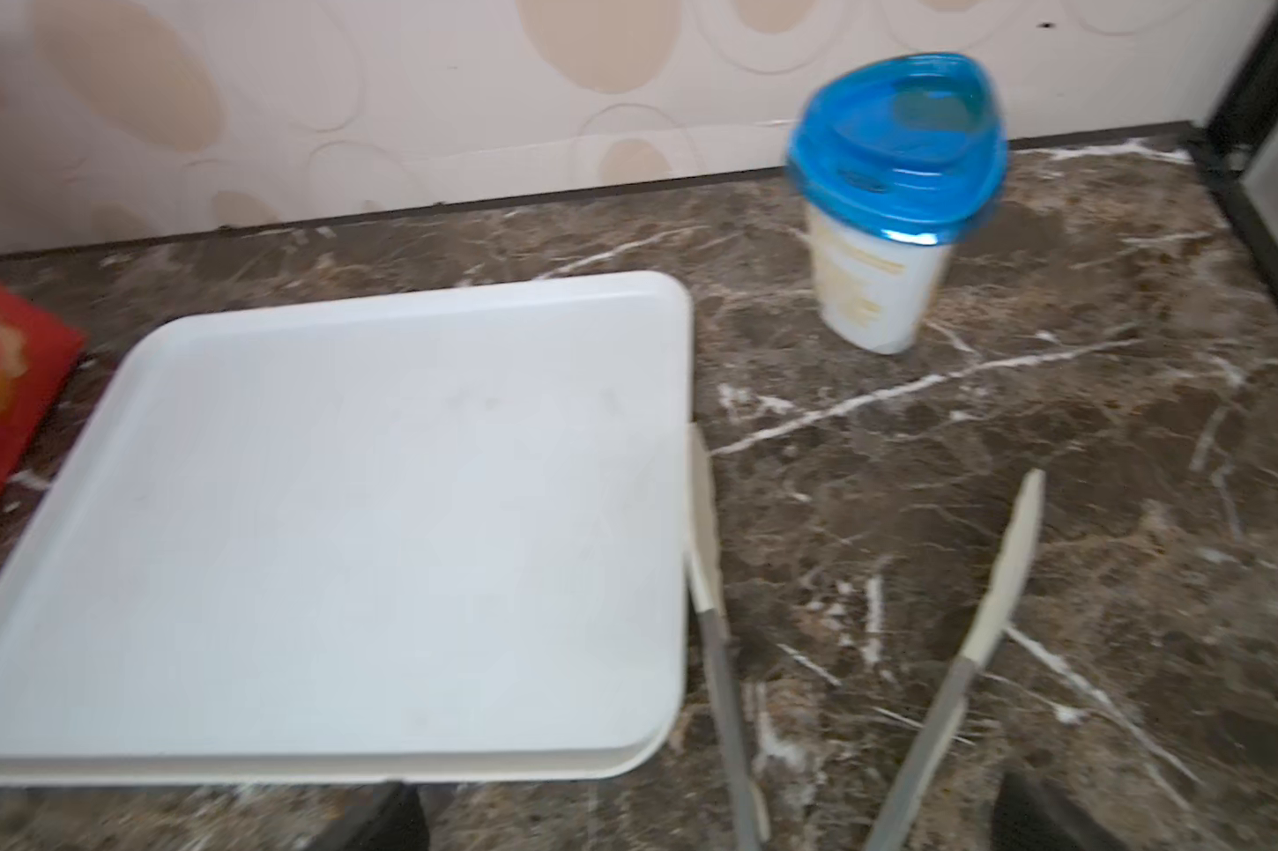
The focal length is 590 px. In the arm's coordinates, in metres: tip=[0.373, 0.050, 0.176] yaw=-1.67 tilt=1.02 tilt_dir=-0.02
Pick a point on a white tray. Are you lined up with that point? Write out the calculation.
White tray: at (344, 572)
Going straight down, the gripper lands at: (762, 835)
Error right in the image ≈ -0.212 m
Error up in the image ≈ 0.115 m
Image right, in the arm's axes = (cos(yaw), sin(yaw)) = (cos(-1.67), sin(-1.67)) = (-0.099, -0.995)
Image up, in the arm's axes = (-sin(yaw), cos(yaw)) = (0.995, -0.099)
Move = error right × image right + error up × image up = -0.212 × (-0.099, -0.995) + 0.115 × (0.995, -0.099) = (0.135, 0.200) m
Goal = tip + move = (0.373, 0.050) + (0.135, 0.200) = (0.508, 0.250) m
Length of the move = √(0.135² + 0.200²) = 0.241 m
Lined up (within 0.02 m)? 0.241 ≥ 0.02, so no
